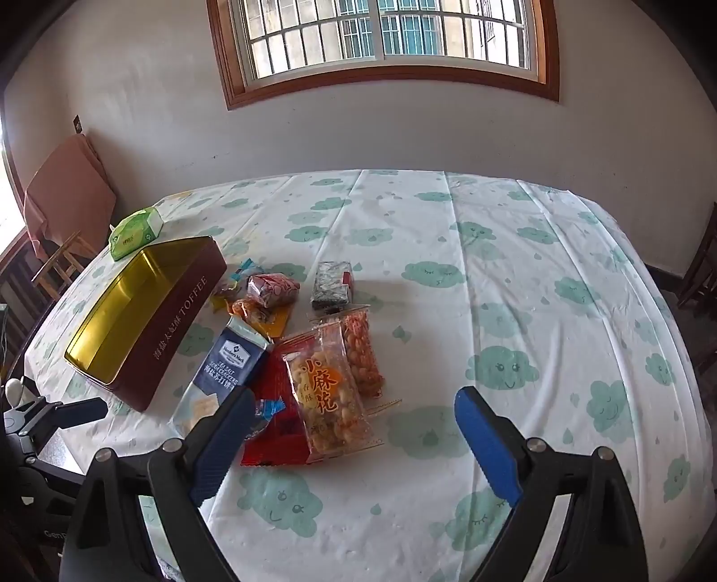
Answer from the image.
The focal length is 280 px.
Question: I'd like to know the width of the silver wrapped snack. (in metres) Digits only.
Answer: 0.037

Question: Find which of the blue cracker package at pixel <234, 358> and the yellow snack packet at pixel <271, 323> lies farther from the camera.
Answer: yellow snack packet

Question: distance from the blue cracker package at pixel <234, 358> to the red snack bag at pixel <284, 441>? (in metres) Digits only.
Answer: 0.077

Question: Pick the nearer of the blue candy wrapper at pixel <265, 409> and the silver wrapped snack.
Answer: blue candy wrapper

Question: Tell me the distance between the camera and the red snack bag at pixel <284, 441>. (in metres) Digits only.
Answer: 0.176

